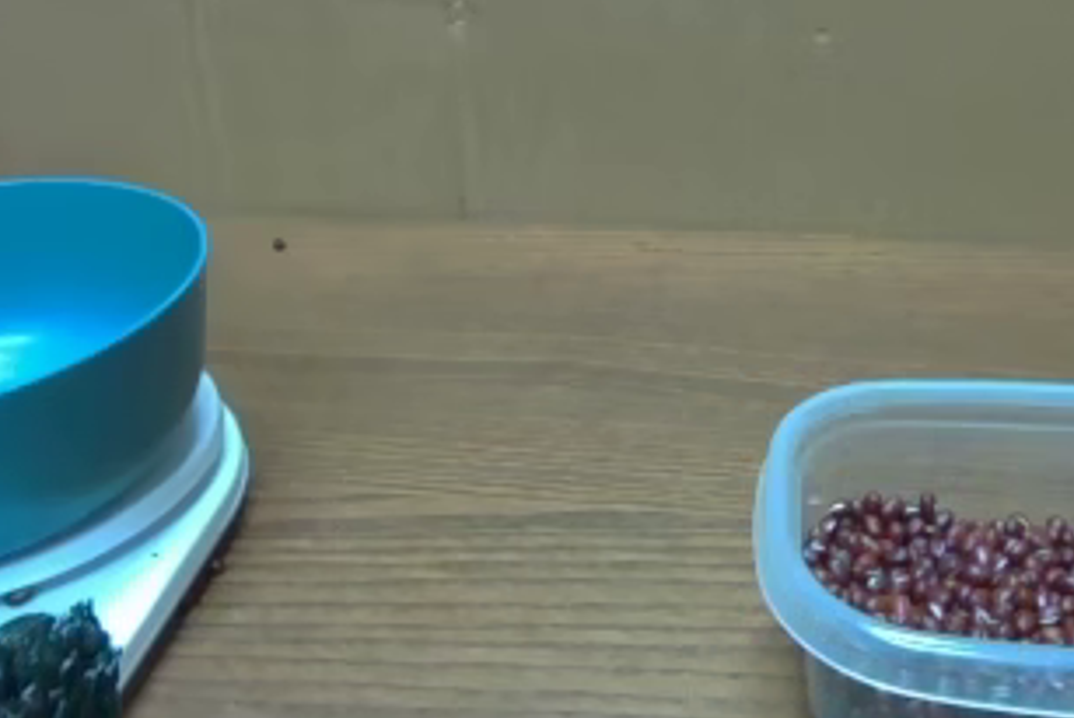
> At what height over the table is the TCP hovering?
The tips are 7.3 inches up.
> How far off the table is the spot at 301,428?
It's 0.0 inches up.
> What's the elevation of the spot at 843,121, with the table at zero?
It's 2.6 inches up.
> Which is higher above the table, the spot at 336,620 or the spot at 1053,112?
The spot at 1053,112 is higher.
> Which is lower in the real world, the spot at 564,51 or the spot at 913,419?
The spot at 913,419 is lower.
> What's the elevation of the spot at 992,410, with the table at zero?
Its height is 2.7 inches.
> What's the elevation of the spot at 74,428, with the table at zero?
Its height is 3.2 inches.
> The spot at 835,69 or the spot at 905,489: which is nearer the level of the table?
It's the spot at 905,489.
